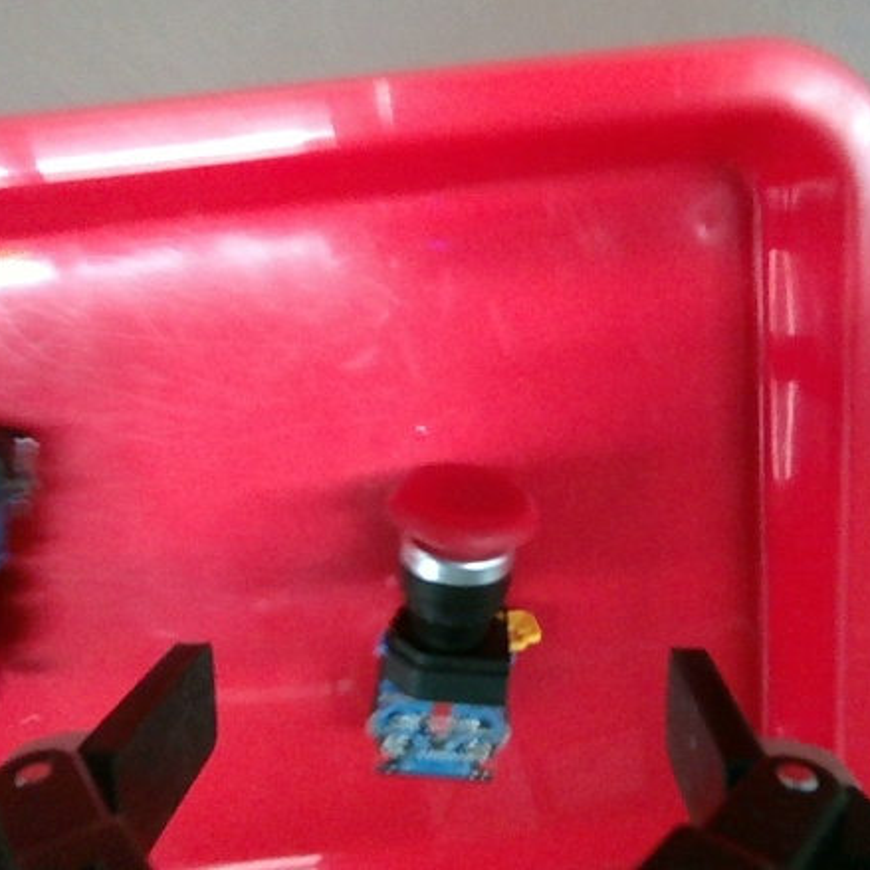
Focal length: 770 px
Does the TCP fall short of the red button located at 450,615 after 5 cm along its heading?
nope
